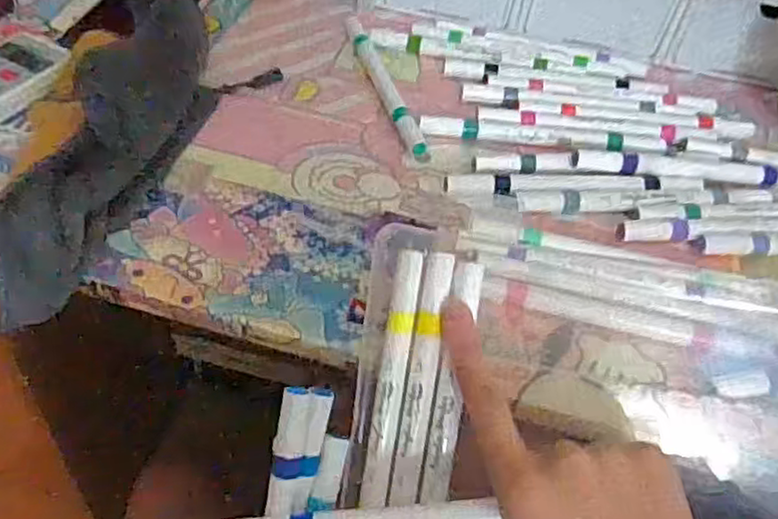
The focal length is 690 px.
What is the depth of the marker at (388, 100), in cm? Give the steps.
Opposite edges: (349, 18), (425, 163)
Physical span parallel to the image plane ≈ 11.6 cm
Apparent span = √((425 − 349)² + (163 − 18)²) = 164 px
Distance from the camera = focal length × physical span / apparent span = 690 × 11.6 / 164 = 48.8 cm
